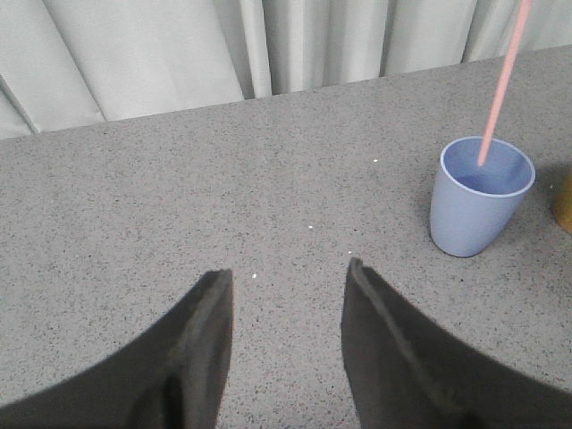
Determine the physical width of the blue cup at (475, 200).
7.4 cm

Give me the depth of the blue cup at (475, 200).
36.9 cm

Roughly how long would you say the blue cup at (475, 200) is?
11.8 cm

